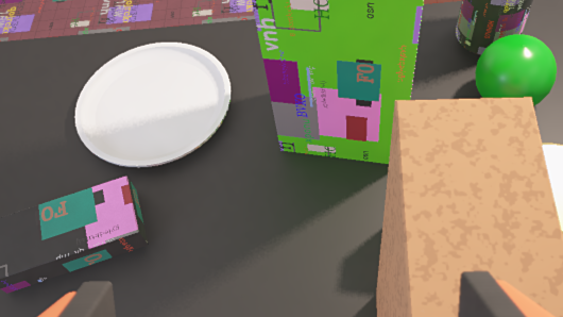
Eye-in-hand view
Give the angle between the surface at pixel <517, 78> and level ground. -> 50°.
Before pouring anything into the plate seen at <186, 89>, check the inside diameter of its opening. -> 0.122 m.
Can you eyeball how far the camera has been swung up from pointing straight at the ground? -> 34°.
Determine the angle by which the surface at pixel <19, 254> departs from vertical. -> 90°.
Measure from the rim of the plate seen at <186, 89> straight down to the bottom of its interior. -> 0.008 m.
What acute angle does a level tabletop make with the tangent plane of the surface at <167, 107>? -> 0°.
